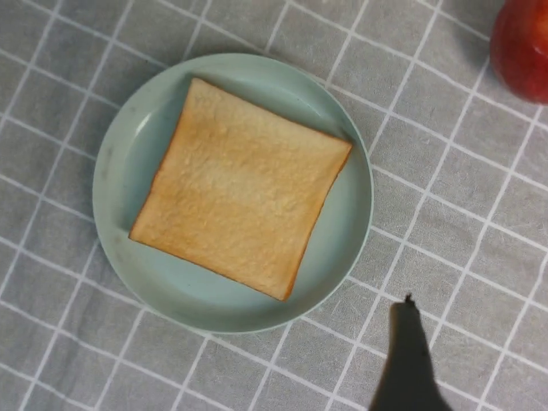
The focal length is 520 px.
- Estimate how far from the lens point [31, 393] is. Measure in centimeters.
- About 37.6 cm.
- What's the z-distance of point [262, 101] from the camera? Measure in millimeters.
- About 364 mm.
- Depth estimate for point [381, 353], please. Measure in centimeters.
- About 35.8 cm.
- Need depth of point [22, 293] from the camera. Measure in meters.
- About 0.378 m.
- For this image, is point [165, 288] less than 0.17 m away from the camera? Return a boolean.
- False
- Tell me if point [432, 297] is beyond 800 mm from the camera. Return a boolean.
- False
